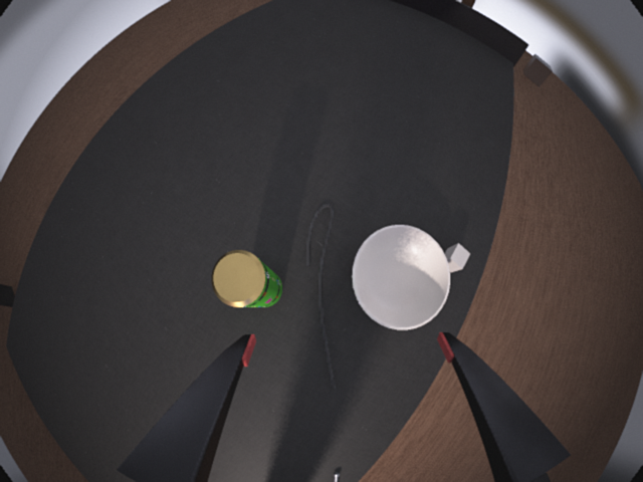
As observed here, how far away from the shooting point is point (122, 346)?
29.6 centimetres

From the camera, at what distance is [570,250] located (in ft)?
3.510

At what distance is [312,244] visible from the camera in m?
0.357

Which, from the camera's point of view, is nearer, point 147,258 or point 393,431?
point 393,431

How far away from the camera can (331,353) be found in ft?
1.037

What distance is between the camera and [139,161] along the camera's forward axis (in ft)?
1.284

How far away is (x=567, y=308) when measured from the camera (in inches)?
37.90

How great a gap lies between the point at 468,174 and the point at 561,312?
4.814 ft

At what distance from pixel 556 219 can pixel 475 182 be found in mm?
1509

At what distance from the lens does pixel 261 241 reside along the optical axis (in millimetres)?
355

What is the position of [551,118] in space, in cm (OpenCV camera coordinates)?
(231.3, -123.0, 144.3)

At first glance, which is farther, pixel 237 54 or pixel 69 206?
pixel 237 54

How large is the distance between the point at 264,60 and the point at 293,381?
0.673 meters

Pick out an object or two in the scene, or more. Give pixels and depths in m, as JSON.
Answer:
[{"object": "block", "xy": [456, 257], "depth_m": 0.323}, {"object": "bowl", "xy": [401, 277], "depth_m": 0.344}, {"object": "can", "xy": [245, 281], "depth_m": 0.208}]

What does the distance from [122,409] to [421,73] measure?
0.990m

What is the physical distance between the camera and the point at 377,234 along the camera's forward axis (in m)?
0.319

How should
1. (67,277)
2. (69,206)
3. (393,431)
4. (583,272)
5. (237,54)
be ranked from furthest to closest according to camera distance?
(583,272) > (237,54) > (69,206) > (67,277) > (393,431)

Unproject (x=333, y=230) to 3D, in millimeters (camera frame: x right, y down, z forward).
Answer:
(17, -16, 364)
